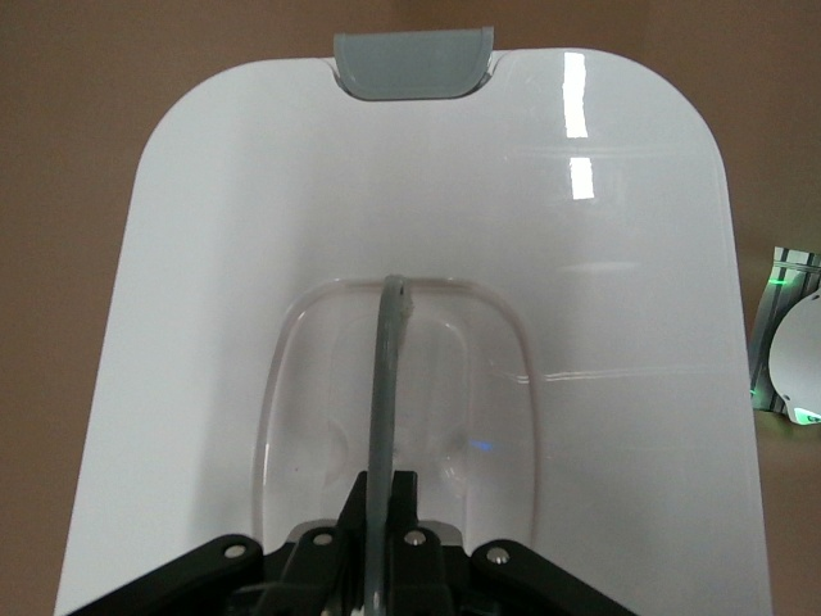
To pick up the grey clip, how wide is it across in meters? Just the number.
0.029

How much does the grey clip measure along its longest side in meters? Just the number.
0.065

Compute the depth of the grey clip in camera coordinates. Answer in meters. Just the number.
0.215

